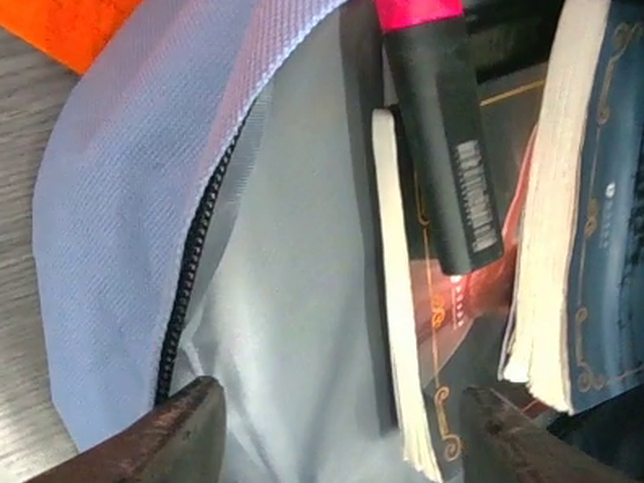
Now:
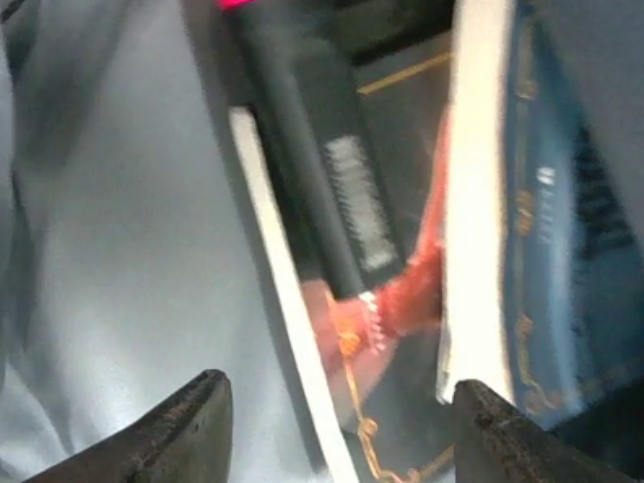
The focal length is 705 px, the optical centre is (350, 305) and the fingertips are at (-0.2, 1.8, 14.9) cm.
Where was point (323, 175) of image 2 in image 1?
[450, 170]
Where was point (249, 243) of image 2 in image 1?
[370, 223]
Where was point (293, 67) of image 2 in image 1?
[436, 81]
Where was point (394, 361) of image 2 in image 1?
[468, 338]
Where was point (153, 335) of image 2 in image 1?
[285, 296]
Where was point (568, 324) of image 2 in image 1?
[615, 318]
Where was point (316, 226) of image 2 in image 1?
[439, 213]
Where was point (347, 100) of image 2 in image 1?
[473, 110]
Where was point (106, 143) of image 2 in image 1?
[276, 135]
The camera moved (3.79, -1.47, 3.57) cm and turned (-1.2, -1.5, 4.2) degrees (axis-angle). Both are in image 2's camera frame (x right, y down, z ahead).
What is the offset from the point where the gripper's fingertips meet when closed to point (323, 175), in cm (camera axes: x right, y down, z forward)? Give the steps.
In image 1: (450, 170)
Lens distortion: small
With the camera's turn undone = (450, 170) rotated by (1.2, 1.5, -4.2) degrees = (459, 146)
Shift in x = 459 − 323 = 136 px
Pixels from centre = 459 − 350 = 109 px
Depth = (focal length × move right − pixels from centre × move ahead) ÷ shift = (705 × 3.79 − 109 × 3.57) ÷ 136 = (2671.95 − 389.13) ÷ 136 = 2282.82 ÷ 136 = 16.8 cm
Right of the camera = (x − centre x) × depth ÷ focal length = (323 − 350) × 16.8 ÷ 705 = -0.6 cm
Down from the camera = (y − centre y) × depth ÷ focal length = (175 − 305) × 16.8 ÷ 705 = -3.1 cm
Offset = (right, down, depth) − fingertips = (-0.6, -3.1, 16.8) − (-0.2, 1.8, 14.9) = (-0.4, -4.9, 1.9) cm
Between the fingers? no
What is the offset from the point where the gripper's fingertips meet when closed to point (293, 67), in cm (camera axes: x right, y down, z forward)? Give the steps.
In image 1: (436, 81)
Lens distortion: small
With the camera's turn undone = (436, 81) rotated by (1.2, 1.5, -4.2) degrees = (438, 57)
Shift in x = 438 − 293 = 145 px
Pixels from centre = 438 − 350 = 88 px
Depth = (focal length × move right − pixels from centre × move ahead) ÷ shift = (705 × 3.79 − 88 × 3.57) ÷ 145 = (2671.95 − 314.16) ÷ 145 = 2357.79 ÷ 145 = 16.3 cm
Right of the camera = (x − centre x) × depth ÷ focal length = (293 − 350) × 16.3 ÷ 705 = -1.3 cm
Down from the camera = (y − centre y) × depth ÷ focal length = (67 − 305) × 16.3 ÷ 705 = -5.5 cm
Offset = (right, down, depth) − fingertips = (-1.3, -5.5, 16.3) − (-0.2, 1.8, 14.9) = (-1.1, -7.3, 1.4) cm
Between the fingers? no
